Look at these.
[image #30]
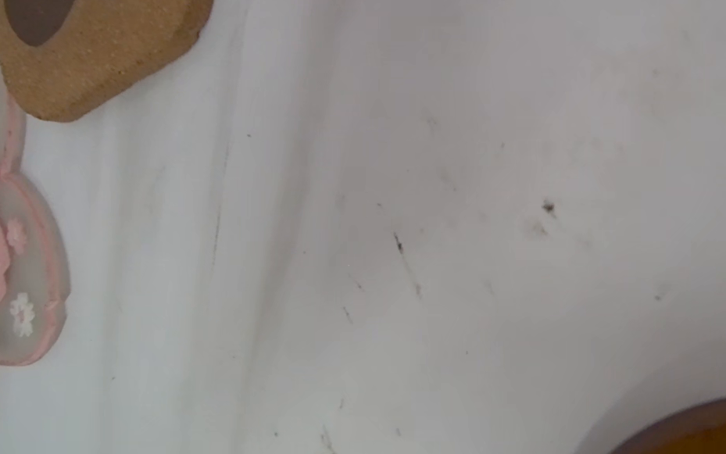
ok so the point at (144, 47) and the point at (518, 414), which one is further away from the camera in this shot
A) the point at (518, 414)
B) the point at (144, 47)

B

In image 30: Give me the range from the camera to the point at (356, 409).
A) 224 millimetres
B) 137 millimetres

B

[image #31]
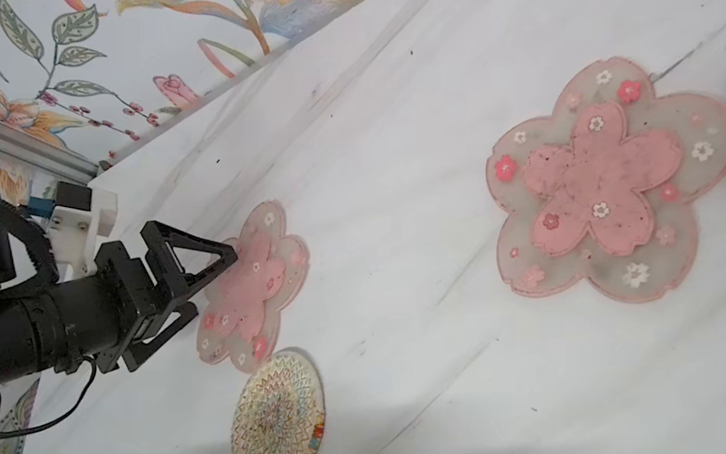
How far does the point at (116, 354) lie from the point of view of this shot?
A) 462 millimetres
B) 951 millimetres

A

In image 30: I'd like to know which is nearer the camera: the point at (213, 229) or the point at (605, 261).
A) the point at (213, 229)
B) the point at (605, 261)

B

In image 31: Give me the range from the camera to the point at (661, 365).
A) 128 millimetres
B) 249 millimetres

B

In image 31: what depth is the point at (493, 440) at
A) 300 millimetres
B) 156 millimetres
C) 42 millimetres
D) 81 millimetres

A

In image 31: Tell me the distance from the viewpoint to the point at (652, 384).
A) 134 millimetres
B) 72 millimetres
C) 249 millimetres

C

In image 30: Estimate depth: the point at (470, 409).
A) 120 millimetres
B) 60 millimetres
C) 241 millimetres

A

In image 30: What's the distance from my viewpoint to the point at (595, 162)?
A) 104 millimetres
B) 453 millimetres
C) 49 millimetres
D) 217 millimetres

A

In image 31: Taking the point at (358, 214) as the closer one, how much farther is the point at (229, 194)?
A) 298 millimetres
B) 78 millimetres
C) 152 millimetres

C

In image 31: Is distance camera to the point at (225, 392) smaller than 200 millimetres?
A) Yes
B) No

B

